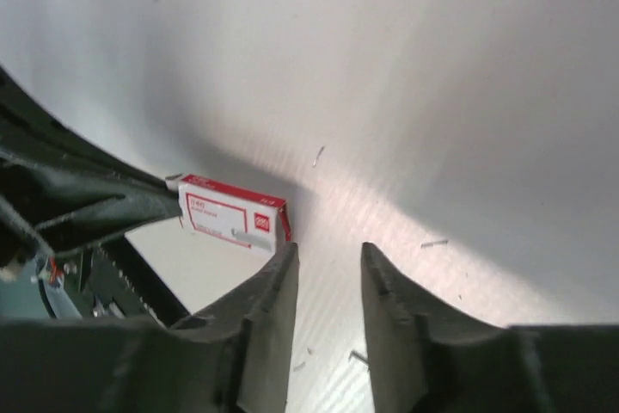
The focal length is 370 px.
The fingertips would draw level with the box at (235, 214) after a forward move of 0.04 m.
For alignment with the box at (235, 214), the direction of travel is left.
